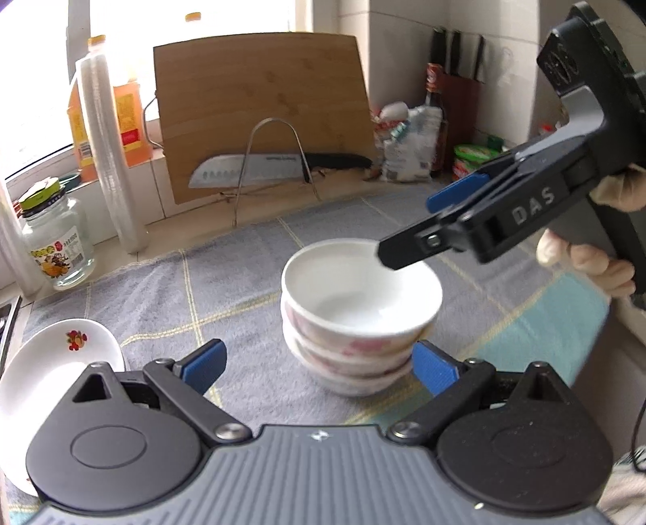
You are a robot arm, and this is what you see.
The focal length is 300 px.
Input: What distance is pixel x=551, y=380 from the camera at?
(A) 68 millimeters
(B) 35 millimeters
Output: (A)
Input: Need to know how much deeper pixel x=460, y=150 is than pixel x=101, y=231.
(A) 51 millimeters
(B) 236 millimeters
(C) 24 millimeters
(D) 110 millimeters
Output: (D)
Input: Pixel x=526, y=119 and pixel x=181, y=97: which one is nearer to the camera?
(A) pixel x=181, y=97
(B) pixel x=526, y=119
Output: (A)
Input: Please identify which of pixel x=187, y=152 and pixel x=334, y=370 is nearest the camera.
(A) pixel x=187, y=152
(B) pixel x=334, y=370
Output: (B)
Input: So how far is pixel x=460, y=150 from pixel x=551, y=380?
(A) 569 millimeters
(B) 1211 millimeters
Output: (A)
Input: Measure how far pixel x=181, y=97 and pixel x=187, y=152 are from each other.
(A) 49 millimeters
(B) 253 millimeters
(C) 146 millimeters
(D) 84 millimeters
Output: (D)
